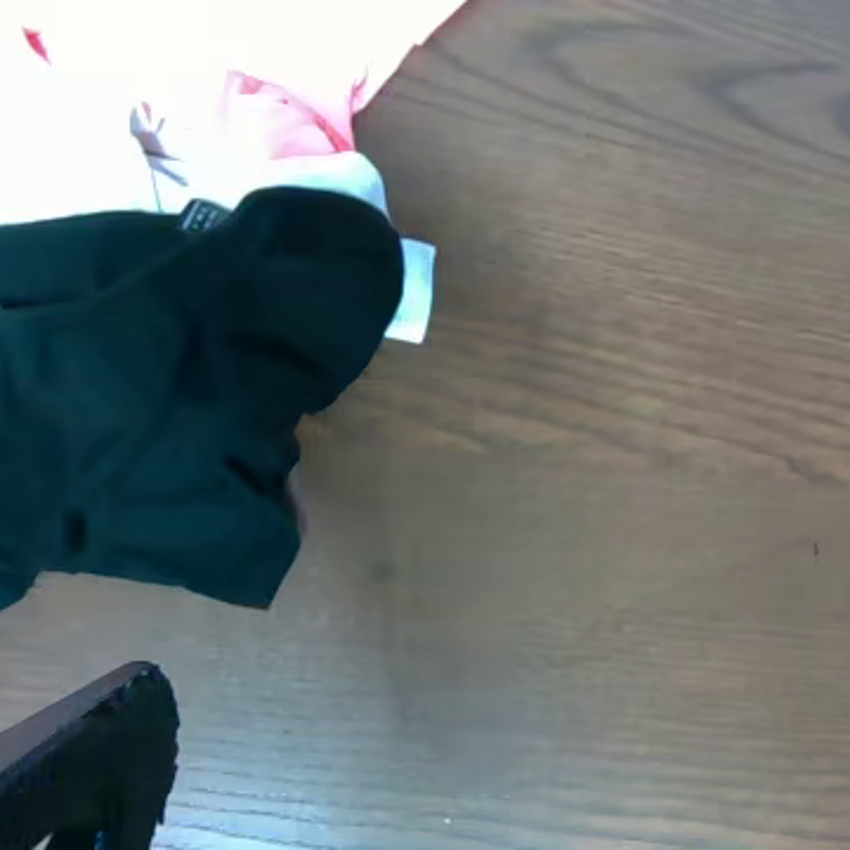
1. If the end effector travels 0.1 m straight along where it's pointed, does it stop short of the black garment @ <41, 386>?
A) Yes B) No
A) Yes
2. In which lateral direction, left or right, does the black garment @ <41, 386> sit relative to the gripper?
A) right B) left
B) left
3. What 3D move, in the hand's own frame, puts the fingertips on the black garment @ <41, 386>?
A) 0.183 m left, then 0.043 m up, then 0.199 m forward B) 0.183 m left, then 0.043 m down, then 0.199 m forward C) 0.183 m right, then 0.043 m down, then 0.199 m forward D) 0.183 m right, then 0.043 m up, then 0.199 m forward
B) 0.183 m left, then 0.043 m down, then 0.199 m forward
